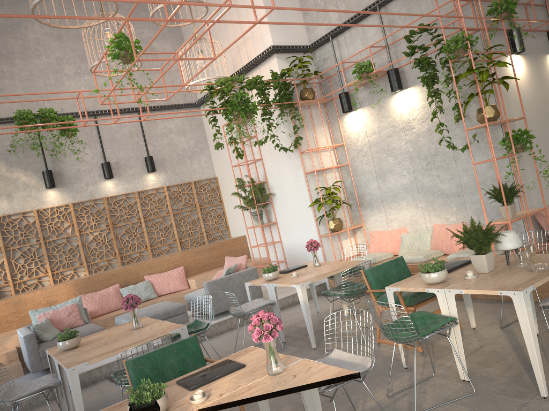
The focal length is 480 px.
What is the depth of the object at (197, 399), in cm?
290.4
